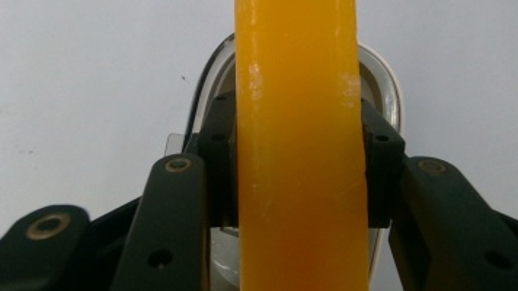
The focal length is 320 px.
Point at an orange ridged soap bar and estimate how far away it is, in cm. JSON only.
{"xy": [299, 127], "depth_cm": 8.2}
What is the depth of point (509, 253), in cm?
5.2
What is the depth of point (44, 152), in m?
0.187
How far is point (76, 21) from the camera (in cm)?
19.1
